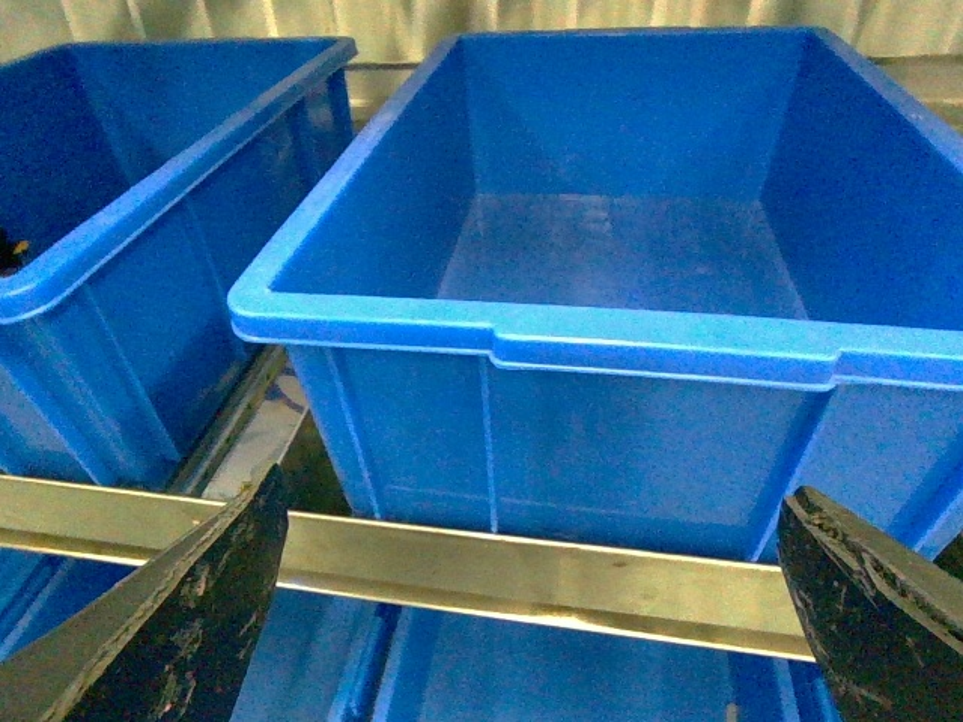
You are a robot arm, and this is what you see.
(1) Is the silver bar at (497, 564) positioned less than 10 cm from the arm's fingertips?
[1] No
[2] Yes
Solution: [1]
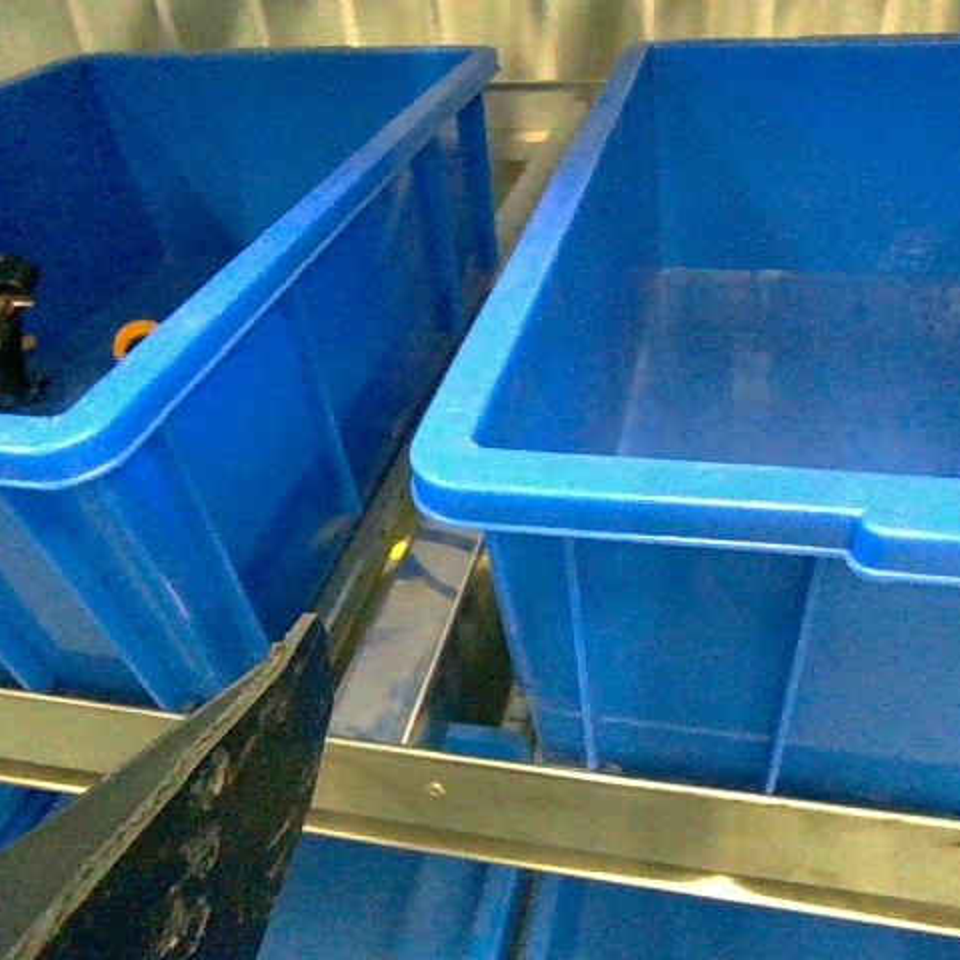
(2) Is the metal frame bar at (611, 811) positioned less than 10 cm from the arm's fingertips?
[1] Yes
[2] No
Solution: [2]
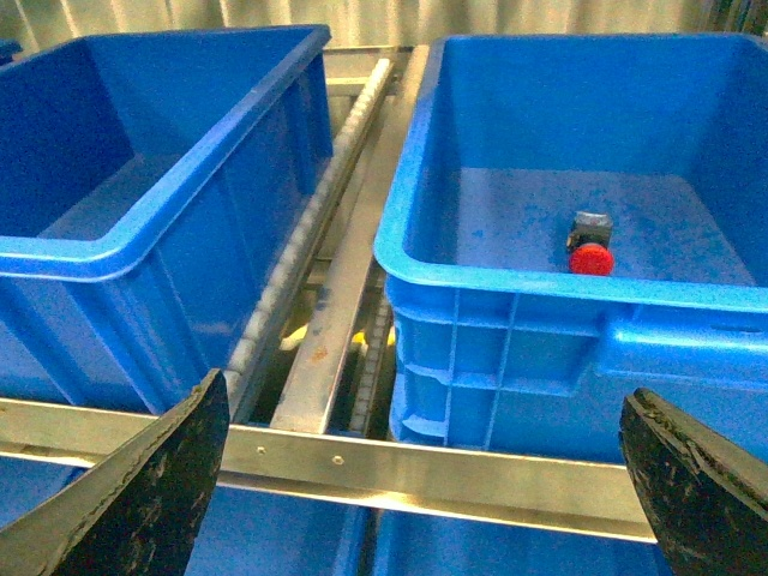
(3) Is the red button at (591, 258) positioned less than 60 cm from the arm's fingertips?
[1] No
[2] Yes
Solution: [2]
